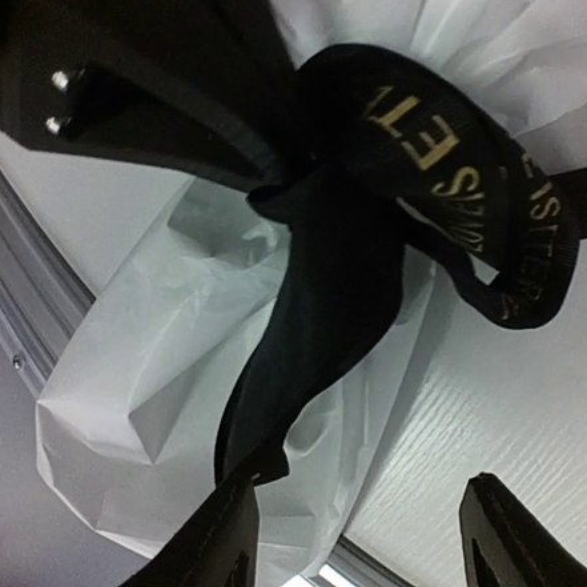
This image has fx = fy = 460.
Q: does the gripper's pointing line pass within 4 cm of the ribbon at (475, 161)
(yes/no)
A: No.
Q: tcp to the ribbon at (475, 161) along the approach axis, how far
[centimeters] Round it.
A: Approx. 3 cm.
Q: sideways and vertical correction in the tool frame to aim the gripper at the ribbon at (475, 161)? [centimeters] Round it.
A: 2 cm to the right, 7 cm up.
